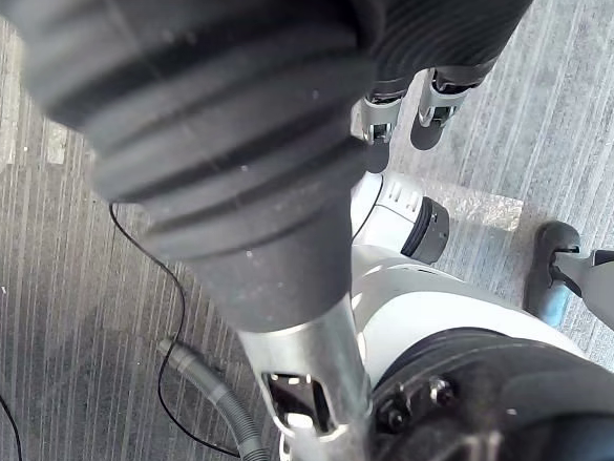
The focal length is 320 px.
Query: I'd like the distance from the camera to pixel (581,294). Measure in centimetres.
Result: roughly 46.6 cm
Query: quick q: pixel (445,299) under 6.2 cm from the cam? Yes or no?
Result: no
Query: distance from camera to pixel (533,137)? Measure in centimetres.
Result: roughly 54.3 cm
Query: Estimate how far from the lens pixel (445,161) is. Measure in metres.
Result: roughly 0.553 m
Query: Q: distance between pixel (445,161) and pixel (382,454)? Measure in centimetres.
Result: roughly 54.5 cm
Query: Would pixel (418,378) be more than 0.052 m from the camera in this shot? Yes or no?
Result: yes
